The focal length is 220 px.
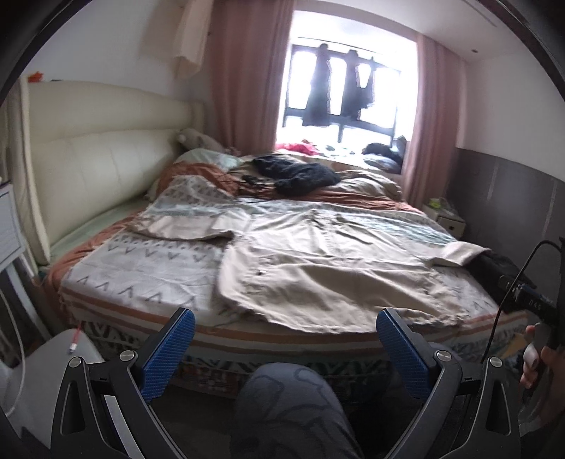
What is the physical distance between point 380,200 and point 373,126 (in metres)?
1.806

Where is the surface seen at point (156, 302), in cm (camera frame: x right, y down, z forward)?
(-25.8, 11.3, 37.5)

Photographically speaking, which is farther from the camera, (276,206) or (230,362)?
(276,206)

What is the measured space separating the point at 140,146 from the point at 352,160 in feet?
6.242

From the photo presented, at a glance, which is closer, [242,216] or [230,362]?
[230,362]

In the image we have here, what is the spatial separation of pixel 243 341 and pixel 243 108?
1875mm

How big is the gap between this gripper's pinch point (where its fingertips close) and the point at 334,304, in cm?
32.5

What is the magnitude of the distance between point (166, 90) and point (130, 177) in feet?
2.853

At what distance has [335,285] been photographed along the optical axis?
0.474 m

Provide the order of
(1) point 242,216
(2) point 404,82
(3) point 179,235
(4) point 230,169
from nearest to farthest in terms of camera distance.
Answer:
(3) point 179,235 < (1) point 242,216 < (4) point 230,169 < (2) point 404,82

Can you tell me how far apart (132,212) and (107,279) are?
0.586 meters

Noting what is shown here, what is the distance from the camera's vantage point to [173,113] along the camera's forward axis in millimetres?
1230

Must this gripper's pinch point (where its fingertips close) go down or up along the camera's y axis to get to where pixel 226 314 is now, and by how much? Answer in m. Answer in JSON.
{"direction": "down", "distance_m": 0.094}

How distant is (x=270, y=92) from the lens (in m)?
1.517

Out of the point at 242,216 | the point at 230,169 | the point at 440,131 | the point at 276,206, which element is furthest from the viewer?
the point at 440,131

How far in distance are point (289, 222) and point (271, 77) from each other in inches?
57.88

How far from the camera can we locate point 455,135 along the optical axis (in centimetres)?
149.9

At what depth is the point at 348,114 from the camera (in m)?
2.005

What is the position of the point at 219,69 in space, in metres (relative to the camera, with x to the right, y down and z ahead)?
(-0.578, -1.584, 1.404)

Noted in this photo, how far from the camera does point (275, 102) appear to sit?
156.3cm

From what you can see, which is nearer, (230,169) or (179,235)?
(179,235)

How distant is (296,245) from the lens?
68.5 cm

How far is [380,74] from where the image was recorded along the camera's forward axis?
79.59 inches

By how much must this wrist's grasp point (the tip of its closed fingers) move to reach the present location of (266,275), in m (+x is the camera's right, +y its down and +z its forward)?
(-0.038, 0.031, 0.351)

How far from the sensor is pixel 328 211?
3.415ft

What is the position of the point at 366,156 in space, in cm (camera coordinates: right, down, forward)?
(88.5, -95.5, 207.1)

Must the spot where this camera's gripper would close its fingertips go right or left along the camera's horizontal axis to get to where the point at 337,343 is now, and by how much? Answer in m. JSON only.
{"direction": "right", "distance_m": 0.098}
